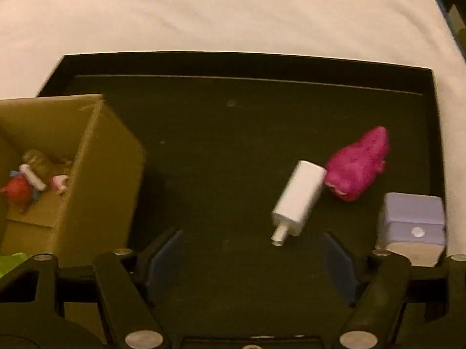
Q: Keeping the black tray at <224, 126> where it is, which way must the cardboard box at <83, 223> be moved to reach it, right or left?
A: Right
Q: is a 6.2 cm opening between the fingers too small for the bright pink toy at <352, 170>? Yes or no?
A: No
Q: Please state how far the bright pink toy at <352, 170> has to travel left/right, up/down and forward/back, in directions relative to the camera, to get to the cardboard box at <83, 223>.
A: Left 18.4 cm, down 3.2 cm, back 4.8 cm
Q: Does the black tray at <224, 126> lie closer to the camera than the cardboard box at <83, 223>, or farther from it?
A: Farther
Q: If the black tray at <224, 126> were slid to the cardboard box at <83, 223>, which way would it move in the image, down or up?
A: Down
